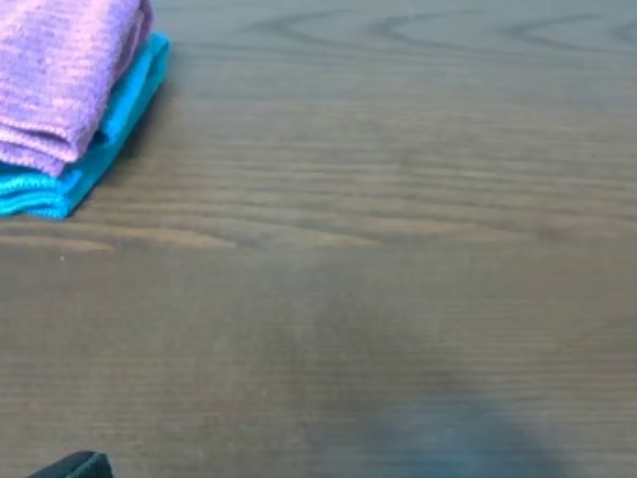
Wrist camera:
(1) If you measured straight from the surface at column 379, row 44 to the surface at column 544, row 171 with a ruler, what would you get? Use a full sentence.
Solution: The estimated distance from the surface at column 544, row 171 to the surface at column 379, row 44 is 18.5 cm.
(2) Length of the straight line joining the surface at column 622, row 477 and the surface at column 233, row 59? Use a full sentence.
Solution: Measured in 3D, the distance from the surface at column 622, row 477 to the surface at column 233, row 59 is 38.1 cm.
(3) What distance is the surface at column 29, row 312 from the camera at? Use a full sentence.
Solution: The photo places the surface at column 29, row 312 at a depth of 29.8 cm.
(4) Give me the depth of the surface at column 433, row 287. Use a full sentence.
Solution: The surface at column 433, row 287 appears at a camera distance of 29.7 cm.
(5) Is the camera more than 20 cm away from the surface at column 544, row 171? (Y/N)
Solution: Y
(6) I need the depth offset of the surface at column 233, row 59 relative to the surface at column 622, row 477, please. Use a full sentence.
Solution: The extra depth of the surface at column 233, row 59 over the surface at column 622, row 477 is 24.8 cm.
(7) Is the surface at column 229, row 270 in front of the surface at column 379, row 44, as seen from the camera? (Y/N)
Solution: Y
